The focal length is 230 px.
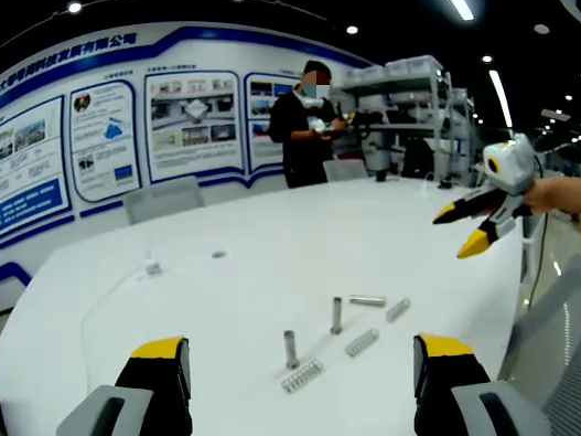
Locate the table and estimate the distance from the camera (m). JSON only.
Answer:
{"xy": [236, 290], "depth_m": 0.409}

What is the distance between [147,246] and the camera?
0.631 metres

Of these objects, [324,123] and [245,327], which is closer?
[245,327]

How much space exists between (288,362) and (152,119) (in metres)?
2.193

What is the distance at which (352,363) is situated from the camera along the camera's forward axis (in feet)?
0.780

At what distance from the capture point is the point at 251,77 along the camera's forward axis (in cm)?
214.4

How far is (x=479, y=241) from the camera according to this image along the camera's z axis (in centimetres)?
20.2

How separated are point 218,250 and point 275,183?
209.1cm

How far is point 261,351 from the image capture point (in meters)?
0.269

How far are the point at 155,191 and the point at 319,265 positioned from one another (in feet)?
2.983

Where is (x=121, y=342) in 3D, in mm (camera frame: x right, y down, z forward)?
(-269, 191, 257)

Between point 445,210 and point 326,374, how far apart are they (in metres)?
0.301

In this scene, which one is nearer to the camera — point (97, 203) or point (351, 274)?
point (351, 274)

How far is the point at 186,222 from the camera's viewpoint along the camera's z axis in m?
0.849

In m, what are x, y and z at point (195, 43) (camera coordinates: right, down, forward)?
(-0.948, -1.738, 1.700)

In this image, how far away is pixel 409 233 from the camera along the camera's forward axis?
612 millimetres

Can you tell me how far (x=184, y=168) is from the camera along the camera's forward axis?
2006 mm

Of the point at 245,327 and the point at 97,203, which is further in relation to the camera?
the point at 97,203
